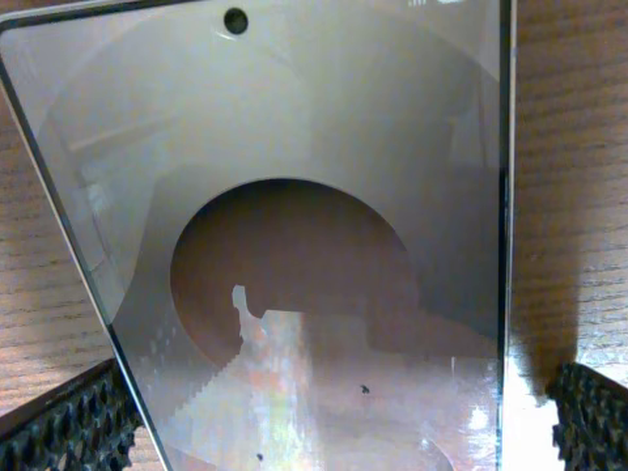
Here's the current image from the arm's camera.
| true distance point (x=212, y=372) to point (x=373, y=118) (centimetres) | 6.0 |
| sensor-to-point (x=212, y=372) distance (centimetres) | 8.9 |
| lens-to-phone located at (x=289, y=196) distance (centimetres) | 7.2 |
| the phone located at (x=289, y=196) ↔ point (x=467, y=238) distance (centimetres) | 3.1 |
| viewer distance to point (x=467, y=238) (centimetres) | 7.2 |
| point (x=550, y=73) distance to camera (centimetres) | 6.7 |
